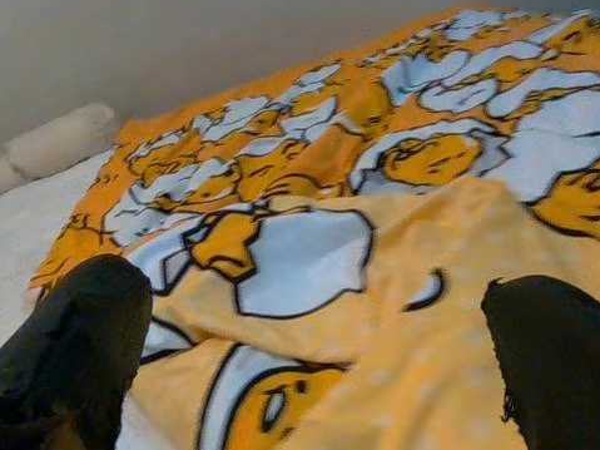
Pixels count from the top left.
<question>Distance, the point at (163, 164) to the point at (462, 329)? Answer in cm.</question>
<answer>71.1 centimeters or so.</answer>
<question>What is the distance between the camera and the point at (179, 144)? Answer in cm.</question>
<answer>Depth: 95.4 centimeters.</answer>
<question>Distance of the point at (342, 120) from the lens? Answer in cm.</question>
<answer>Depth: 70.4 centimeters.</answer>
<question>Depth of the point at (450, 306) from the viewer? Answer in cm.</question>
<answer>Approximately 29.9 centimeters.</answer>
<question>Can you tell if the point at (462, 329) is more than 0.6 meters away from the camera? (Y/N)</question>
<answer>N</answer>
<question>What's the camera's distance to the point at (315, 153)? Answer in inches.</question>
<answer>That's 25.4 inches.</answer>
